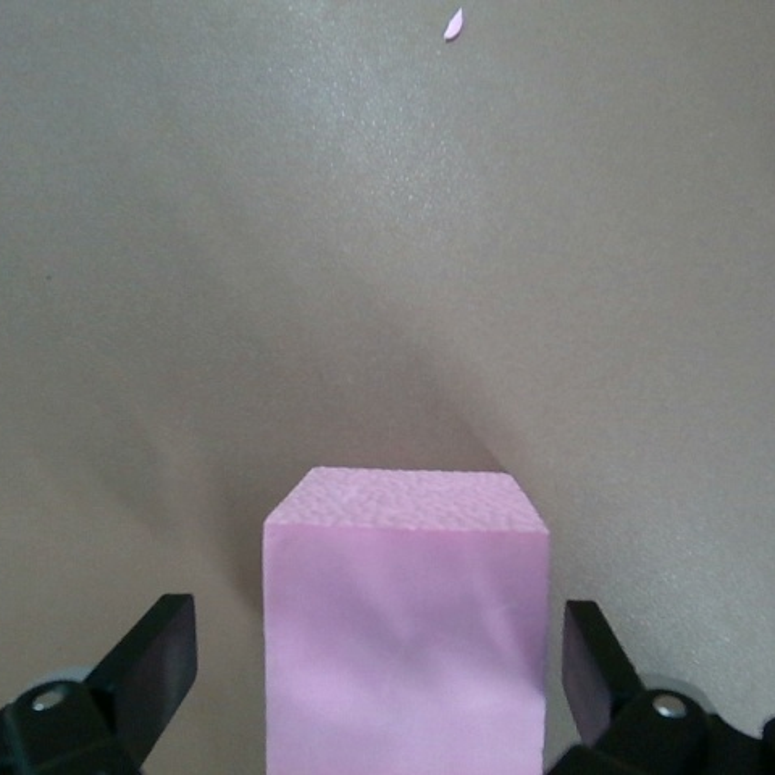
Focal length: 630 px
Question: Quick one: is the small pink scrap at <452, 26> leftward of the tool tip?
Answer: No

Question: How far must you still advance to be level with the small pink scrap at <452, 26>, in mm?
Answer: 27

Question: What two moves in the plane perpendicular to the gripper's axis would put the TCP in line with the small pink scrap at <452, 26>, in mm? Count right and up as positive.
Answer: [20, 165]

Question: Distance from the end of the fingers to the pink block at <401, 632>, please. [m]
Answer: 0.038

